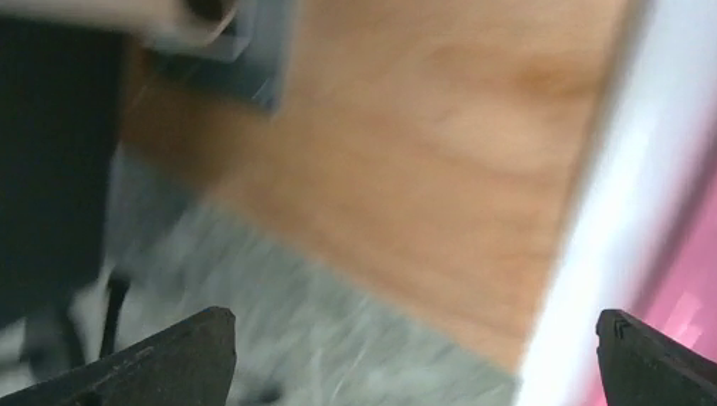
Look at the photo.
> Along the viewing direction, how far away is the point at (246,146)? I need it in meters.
Its depth is about 0.357 meters.
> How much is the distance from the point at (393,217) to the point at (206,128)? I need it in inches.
Around 6.1 inches, point to point.
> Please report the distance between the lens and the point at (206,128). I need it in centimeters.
I'd say 38.4 centimeters.
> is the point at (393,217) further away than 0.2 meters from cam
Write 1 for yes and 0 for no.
1
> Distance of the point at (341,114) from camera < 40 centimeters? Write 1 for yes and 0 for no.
1
